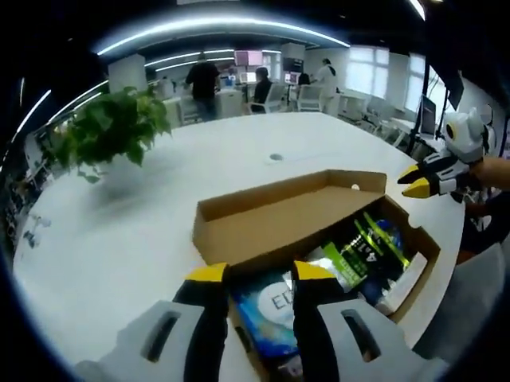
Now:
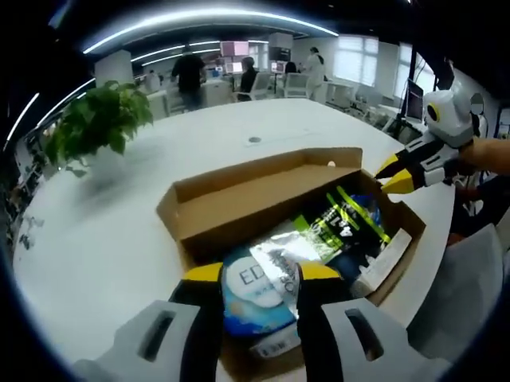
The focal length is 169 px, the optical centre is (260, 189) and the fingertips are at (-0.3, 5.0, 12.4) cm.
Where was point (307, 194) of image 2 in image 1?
[338, 222]
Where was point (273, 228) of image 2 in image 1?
[306, 255]
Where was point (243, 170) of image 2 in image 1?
[270, 192]
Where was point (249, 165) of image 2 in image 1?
[276, 186]
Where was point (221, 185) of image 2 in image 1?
[248, 205]
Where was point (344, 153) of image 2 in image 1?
[368, 177]
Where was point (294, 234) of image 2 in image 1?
[324, 260]
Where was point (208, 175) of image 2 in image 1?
[235, 195]
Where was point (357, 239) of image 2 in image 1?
[381, 264]
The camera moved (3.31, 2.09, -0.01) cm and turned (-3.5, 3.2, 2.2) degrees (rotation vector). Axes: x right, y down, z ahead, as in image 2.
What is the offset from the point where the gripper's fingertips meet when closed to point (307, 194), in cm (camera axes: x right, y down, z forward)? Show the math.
Same point in image 1: (338, 222)
Lens distortion: too large to triangulate
Depth by eye: about 21.1 cm
Right of the camera = (x - centre x) * depth / focal length = (307 - 260) * 21.1 / 169 = 5.9 cm
Down from the camera = (y - centre y) * depth / focal length = (194 - 189) * 21.1 / 169 = 0.6 cm
From the fingertips = (right, down, depth) - fingertips = (5.9, 0.6, 21.1) - (-0.3, 5.0, 12.4) = (6.2, -4.4, 8.7) cm
Would the fingertips close on that exact spot? no
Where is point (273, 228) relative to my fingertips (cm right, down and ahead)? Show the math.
Same point in image 1: (306, 255)
Lens distortion: too large to triangulate
Depth by eye: about 21.3 cm
Right of the camera = (x - centre x) * depth / focal length = (273 - 260) * 21.3 / 169 = 1.6 cm
Down from the camera = (y - centre y) * depth / focal length = (228 - 189) * 21.3 / 169 = 4.9 cm
From the fingertips = (right, down, depth) - fingertips = (1.6, 4.9, 21.3) - (-0.3, 5.0, 12.4) = (1.9, -0.1, 8.9) cm
Would the fingertips close on that exact spot? no
